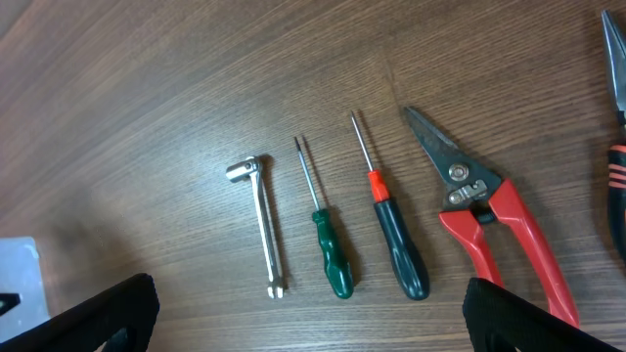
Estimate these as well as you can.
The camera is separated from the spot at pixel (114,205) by 39 cm.
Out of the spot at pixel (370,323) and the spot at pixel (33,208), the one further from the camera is the spot at pixel (33,208).
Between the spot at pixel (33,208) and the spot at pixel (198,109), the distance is 36 cm.
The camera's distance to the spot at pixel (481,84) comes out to 21 cm.
